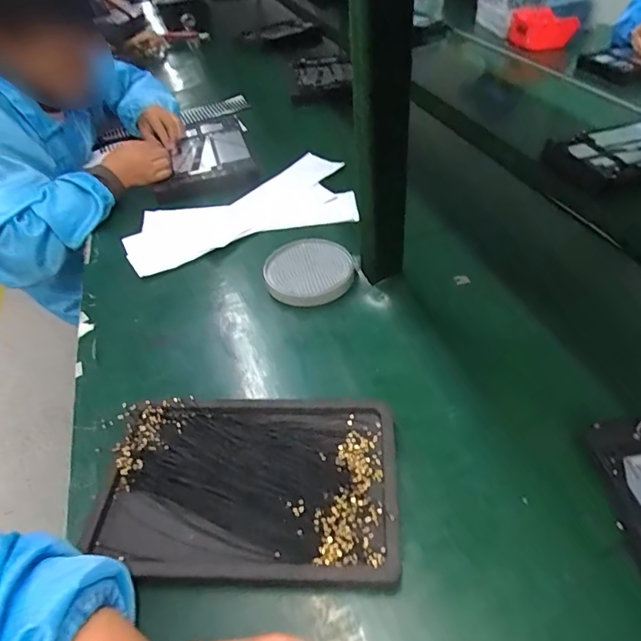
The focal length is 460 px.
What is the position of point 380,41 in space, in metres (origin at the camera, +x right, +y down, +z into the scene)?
(0.049, -0.226, 0.371)

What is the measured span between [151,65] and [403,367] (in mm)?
1174

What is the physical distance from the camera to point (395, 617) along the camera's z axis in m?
0.328

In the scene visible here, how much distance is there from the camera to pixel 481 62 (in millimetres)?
1403

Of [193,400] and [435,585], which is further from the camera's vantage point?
[193,400]

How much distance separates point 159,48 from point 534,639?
1488 millimetres

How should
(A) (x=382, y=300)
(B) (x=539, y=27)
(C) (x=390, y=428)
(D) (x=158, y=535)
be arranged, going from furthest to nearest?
1. (B) (x=539, y=27)
2. (A) (x=382, y=300)
3. (C) (x=390, y=428)
4. (D) (x=158, y=535)

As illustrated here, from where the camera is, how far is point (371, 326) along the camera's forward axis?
0.528 m

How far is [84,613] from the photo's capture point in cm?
28.3

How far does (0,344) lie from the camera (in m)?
1.578

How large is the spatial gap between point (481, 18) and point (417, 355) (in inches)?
45.52

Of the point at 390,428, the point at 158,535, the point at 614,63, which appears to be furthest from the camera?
the point at 614,63

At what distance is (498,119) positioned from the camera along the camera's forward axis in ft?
5.255

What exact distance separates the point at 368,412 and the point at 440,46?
134.2 cm

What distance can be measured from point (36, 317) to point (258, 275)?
4.364 feet

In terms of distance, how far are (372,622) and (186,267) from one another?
0.475 meters

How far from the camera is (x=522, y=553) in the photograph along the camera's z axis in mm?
351

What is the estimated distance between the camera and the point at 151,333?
556 millimetres

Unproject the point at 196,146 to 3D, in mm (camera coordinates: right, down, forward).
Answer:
(-214, -301, 803)

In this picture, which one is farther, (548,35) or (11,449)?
(11,449)

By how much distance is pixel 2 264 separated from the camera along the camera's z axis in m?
0.717

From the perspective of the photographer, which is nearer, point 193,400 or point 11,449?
point 193,400

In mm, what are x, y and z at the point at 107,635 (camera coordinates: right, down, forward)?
(-127, 189, 281)
